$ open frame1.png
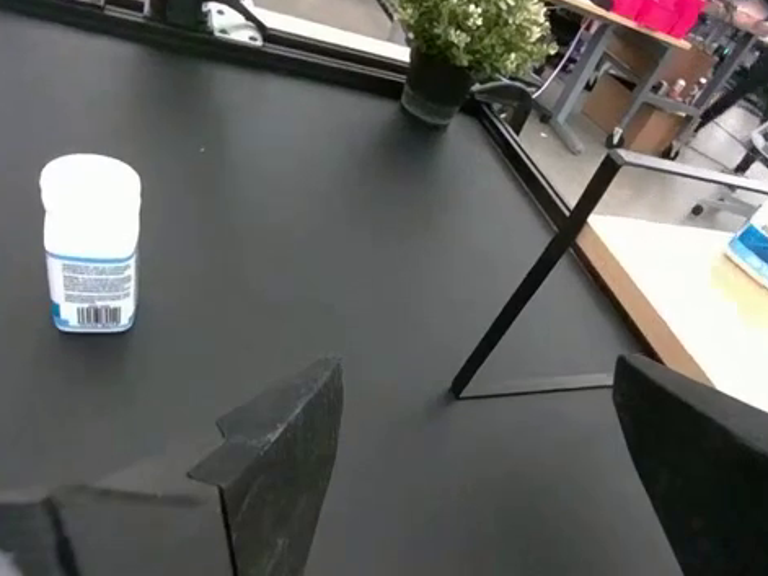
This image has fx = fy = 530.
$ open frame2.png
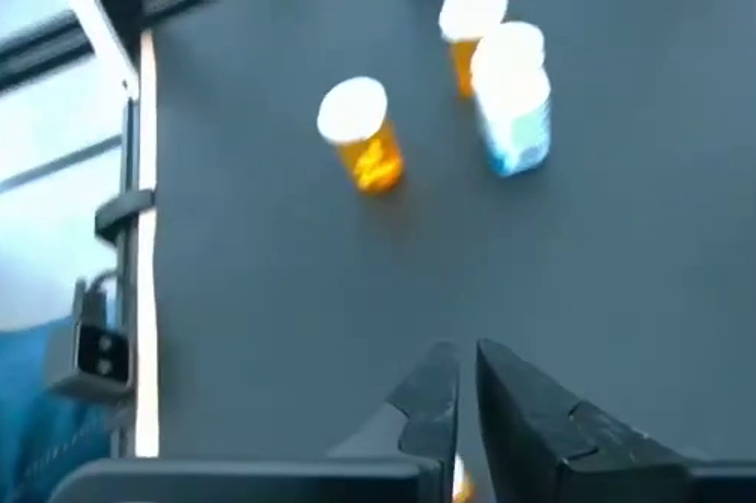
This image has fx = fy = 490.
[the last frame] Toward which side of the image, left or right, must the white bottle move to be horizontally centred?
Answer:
left
